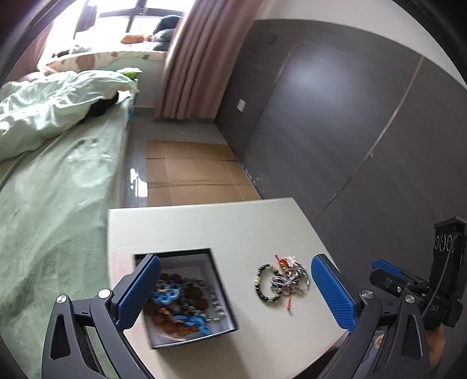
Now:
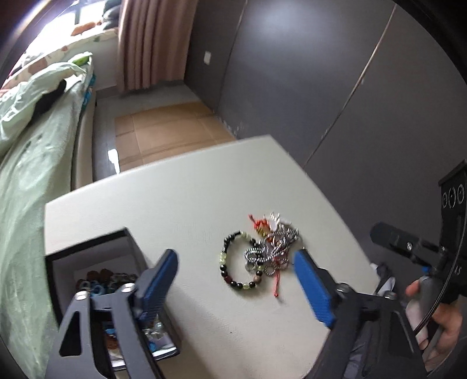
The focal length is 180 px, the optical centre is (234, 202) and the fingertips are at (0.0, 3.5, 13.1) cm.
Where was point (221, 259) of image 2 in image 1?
[256, 280]
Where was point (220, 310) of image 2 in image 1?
[252, 313]
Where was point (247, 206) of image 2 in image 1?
[274, 248]
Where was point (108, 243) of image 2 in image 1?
[189, 256]
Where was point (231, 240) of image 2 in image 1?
[263, 269]
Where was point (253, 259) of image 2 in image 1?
[276, 283]
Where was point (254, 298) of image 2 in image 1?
[274, 308]
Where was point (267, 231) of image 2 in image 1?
[286, 267]
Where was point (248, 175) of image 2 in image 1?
[275, 227]
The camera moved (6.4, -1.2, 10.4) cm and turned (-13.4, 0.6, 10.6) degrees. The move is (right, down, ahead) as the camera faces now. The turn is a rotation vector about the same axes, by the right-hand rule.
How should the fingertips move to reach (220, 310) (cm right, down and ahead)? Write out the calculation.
In image 1: (252, 313)
Lens distortion: too large to triangulate
Depth by eye ~ 16.5 cm
Right of the camera ~ -1.5 cm
Down from the camera ~ 11.4 cm
From the fingertips = (right, down, depth) - fingertips = (-1.5, 11.4, 16.5) - (0.0, 3.5, 13.1) = (-1.5, 7.9, 3.4) cm
Between the fingers? no
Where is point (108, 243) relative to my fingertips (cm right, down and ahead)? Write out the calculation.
In image 1: (189, 256)
Lens distortion: too large to triangulate
Depth by eye ~ 13.0 cm
Right of the camera ~ -11.4 cm
Down from the camera ~ 3.6 cm
From the fingertips = (right, down, depth) - fingertips = (-11.4, 3.6, 13.0) - (0.0, 3.5, 13.1) = (-11.4, 0.1, -0.1) cm
Between the fingers? no
